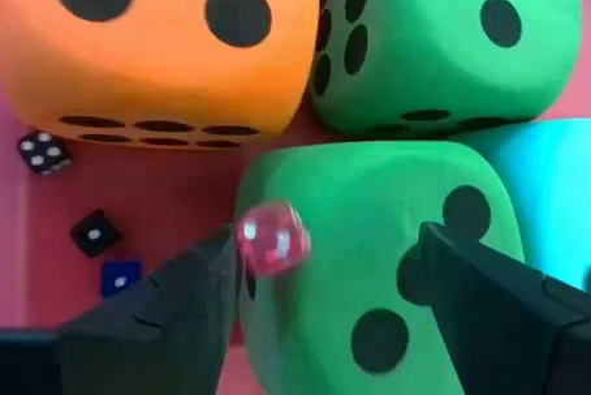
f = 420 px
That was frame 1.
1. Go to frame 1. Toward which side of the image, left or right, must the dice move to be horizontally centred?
Left
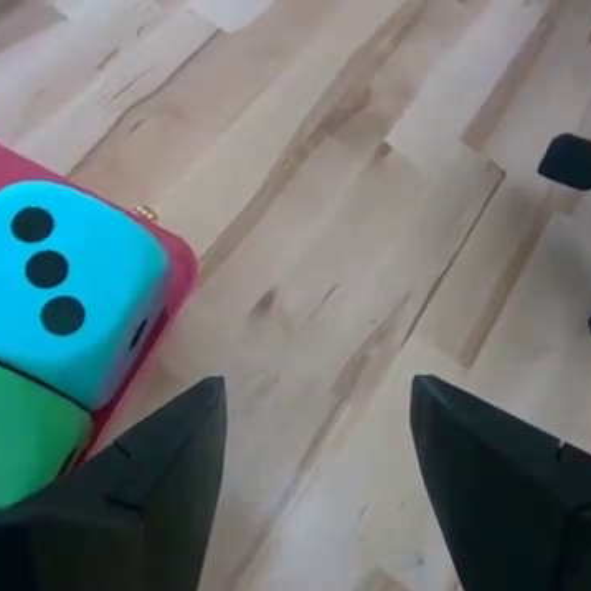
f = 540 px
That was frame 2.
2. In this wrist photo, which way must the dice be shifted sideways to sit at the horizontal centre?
Right
